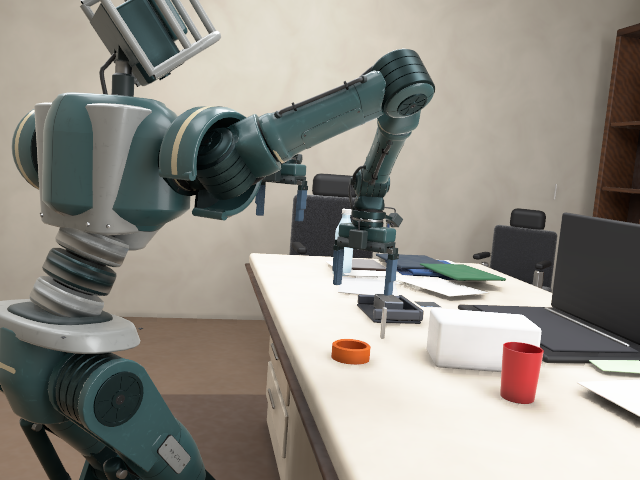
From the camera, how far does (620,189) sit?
416.1cm

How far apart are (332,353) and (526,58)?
3845 mm

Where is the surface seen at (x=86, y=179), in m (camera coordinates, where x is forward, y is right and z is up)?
(0.968, -0.372, 0.096)

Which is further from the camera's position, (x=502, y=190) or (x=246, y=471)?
(x=502, y=190)

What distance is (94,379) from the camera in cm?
89.9

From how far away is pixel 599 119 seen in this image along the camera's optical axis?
4.617 metres

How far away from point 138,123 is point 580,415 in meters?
0.890

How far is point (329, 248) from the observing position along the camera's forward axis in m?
3.393

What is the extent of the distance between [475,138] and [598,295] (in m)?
2.989

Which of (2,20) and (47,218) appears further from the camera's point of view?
(2,20)

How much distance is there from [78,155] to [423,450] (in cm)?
69.4

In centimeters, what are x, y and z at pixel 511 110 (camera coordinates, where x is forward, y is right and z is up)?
(447.6, 140.9, 95.3)

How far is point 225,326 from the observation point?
13.489 ft

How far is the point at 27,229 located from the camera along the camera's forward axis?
396.9 centimetres

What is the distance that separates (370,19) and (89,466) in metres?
3.603

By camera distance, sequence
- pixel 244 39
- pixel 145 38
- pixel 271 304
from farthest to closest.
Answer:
pixel 244 39, pixel 271 304, pixel 145 38

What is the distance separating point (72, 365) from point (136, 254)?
10.801 ft

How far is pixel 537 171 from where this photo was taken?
4582 millimetres

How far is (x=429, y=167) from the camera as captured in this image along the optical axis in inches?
174.00

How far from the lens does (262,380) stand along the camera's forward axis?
3.165 m

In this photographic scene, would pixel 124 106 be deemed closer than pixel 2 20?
Yes

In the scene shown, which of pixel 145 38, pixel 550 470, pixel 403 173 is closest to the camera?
pixel 550 470

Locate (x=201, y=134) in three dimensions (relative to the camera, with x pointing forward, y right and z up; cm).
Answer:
(90.7, -17.7, 15.7)
